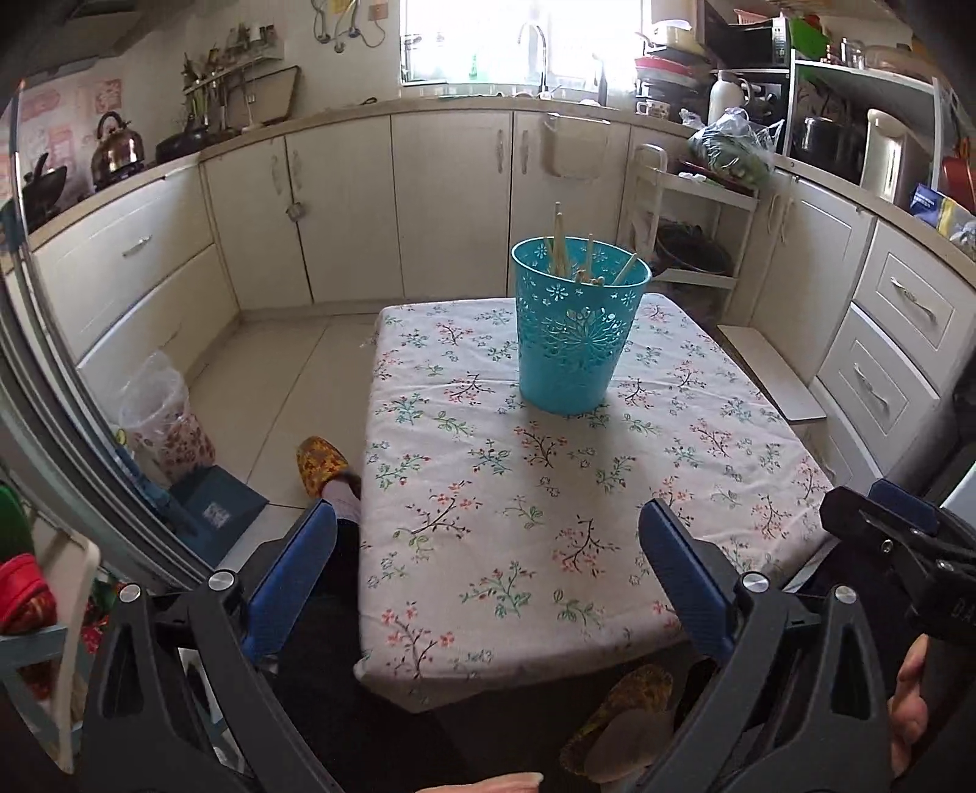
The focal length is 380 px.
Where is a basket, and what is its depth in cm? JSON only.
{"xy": [573, 341], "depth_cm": 32.9}
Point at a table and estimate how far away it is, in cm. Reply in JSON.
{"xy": [519, 549], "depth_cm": 27.9}
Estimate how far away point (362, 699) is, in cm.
21.5
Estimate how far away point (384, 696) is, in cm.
19.9
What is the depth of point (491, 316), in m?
0.55
